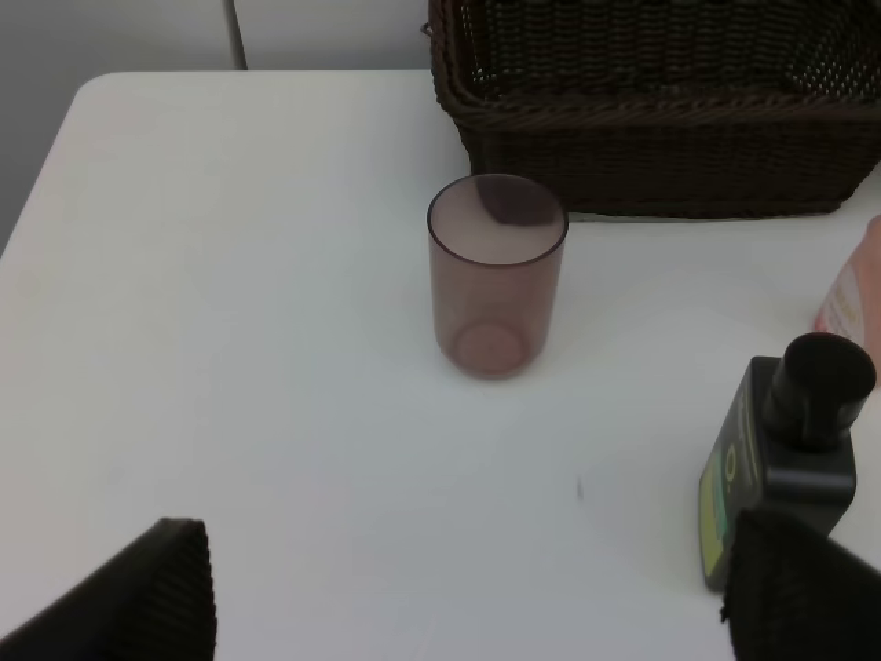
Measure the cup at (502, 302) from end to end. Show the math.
Physical span ≈ 11.2 cm
Edge pixels: (494, 173), (507, 378)
Span in pixels = √((507 − 494)² + (378 − 173)²) = 205 px
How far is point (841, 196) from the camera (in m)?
0.527
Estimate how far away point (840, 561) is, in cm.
10.0
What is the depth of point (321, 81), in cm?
64.4
